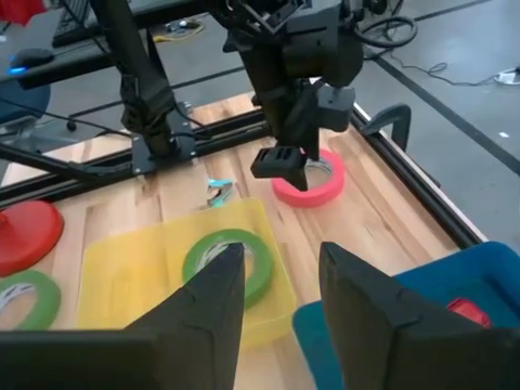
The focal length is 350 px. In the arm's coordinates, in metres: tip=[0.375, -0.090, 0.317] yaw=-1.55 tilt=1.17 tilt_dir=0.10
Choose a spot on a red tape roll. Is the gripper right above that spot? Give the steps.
Red tape roll: at (317, 195)
Going straight down, the gripper lands: below the image
Offset right in the image ≈ 0.041 m
Offset up in the image ≈ 0.326 m
Image right, in the arm's axes = (cos(yaw), sin(yaw)) = (cos(-1.55), sin(-1.55)) = (0.021, -1.000)
Image up, in the arm's axes = (-sin(yaw), cos(yaw)) = (1.000, 0.021)
Move = offset right * image right + offset up * image up = 0.041 * (0.021, -1.000) + 0.326 * (1.000, 0.021) = (0.327, -0.034) m
Goal = tip + move = (0.375, -0.090) + (0.327, -0.034) = (0.702, -0.124) m
Length of the move = sqrt(0.327^2 + (-0.034)^2) = 0.329 m
Lined up (within 0.02 m)? 0.329 >= 0.02, so no
